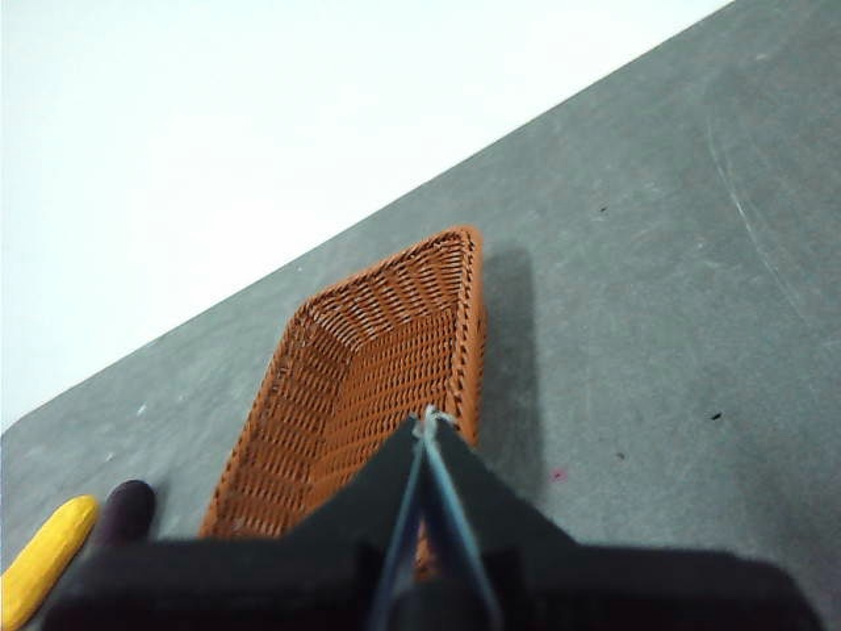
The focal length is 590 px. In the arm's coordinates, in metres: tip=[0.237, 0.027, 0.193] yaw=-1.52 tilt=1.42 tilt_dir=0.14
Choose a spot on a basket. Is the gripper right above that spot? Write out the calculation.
Basket: at (386, 345)
Spot straight below the gripper: below the picture
Offset right in the picture ≈ -0.125 m
Offset up in the picture ≈ 0.306 m
Picture right, in the arm's axes = (cos(yaw), sin(yaw)) = (cos(-1.52), sin(-1.52)) = (0.051, -0.999)
Picture up, in the arm's axes = (-sin(yaw), cos(yaw)) = (0.999, 0.051)
Move = offset right × picture right + offset up × picture up = -0.125 × (0.051, -0.999) + 0.306 × (0.999, 0.051) = (0.299, 0.140) m
Target = tip + move = (0.237, 0.027) + (0.299, 0.140) = (0.536, 0.167) m
Length of the move = √(0.299² + 0.140²) = 0.330 m
Lined up (within 0.02 m)? 0.330 ≥ 0.02, so no
